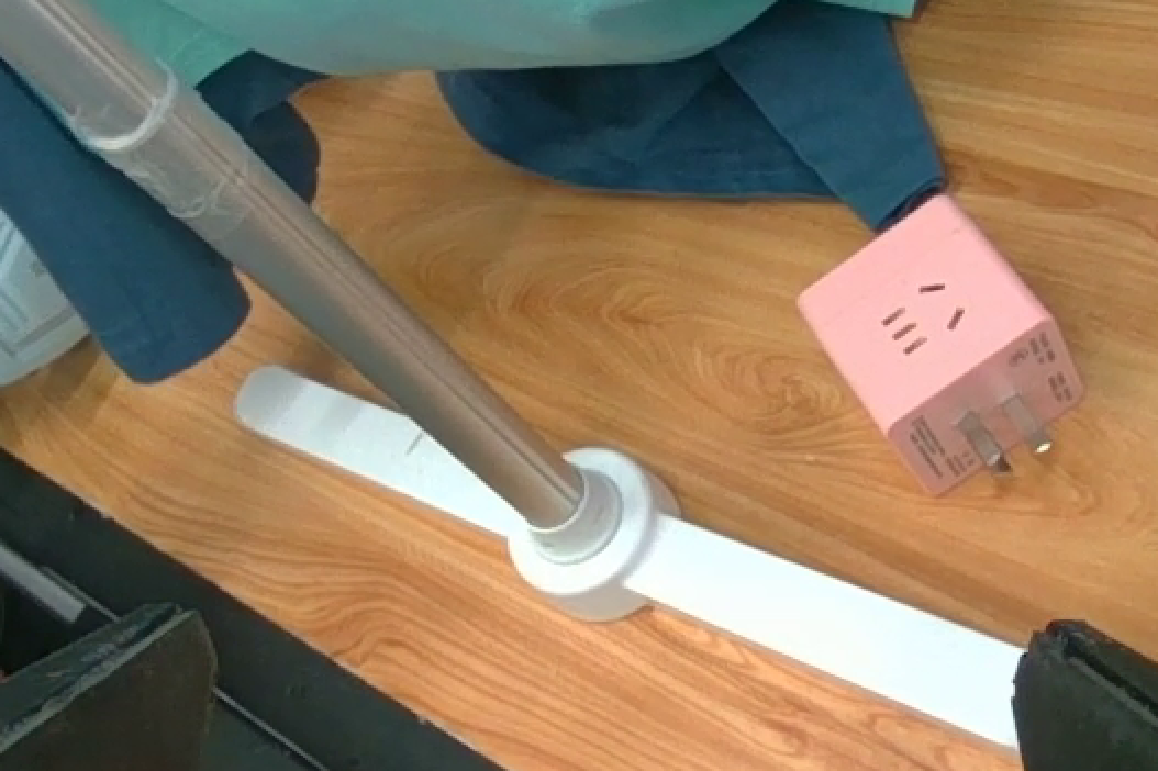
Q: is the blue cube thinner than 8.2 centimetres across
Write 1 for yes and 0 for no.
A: Not in frame
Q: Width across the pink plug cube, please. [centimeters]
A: 5.9
